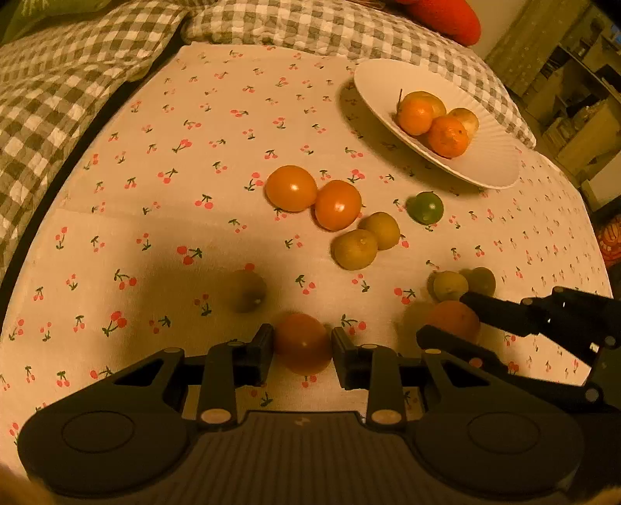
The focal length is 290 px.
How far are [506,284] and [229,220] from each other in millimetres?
249

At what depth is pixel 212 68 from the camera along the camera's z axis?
264mm

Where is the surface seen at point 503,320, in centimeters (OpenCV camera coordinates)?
(11.9, 3.2, 13.9)

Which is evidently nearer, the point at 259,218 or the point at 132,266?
the point at 132,266

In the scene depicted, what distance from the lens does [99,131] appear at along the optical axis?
0.21m

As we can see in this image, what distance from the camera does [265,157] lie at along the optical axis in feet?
0.73

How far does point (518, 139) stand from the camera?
1.229ft

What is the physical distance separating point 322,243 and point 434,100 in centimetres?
20.3

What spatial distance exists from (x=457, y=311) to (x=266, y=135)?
0.20m

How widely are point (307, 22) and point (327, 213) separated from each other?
0.978 ft

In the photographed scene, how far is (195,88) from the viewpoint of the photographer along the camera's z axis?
248 mm

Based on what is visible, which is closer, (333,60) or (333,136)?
(333,136)

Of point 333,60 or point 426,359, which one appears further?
point 333,60

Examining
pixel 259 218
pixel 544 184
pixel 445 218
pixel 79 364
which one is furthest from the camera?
pixel 544 184

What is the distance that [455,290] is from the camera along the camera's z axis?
185 millimetres

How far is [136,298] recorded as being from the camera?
158 mm

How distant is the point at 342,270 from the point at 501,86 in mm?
474

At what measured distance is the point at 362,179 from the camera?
0.23 m

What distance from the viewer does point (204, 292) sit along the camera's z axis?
16.9cm

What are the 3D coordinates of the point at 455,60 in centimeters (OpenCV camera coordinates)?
(23.7, -31.8, 31.5)

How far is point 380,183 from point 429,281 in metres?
0.09

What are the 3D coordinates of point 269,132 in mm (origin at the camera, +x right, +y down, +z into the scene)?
(-28, -118, 236)

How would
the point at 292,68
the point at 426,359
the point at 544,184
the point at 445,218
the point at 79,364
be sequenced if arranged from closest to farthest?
the point at 426,359, the point at 79,364, the point at 445,218, the point at 292,68, the point at 544,184
